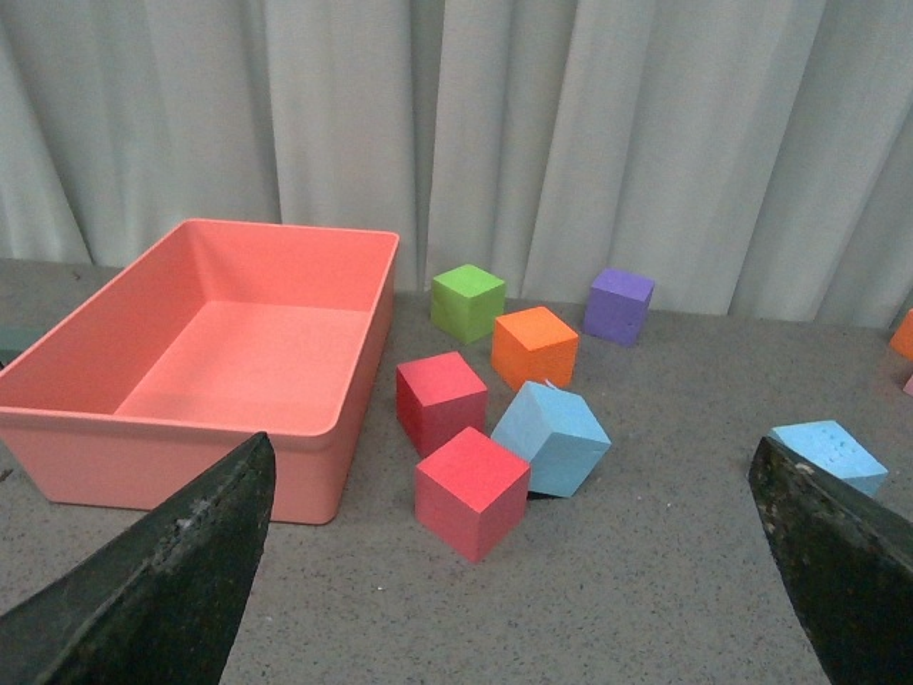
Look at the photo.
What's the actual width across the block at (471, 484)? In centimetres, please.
Around 8.4 centimetres
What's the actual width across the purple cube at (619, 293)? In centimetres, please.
Around 6.7 centimetres
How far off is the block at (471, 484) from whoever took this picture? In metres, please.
Around 0.390 metres
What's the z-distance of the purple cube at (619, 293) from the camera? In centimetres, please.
Around 62.7 centimetres
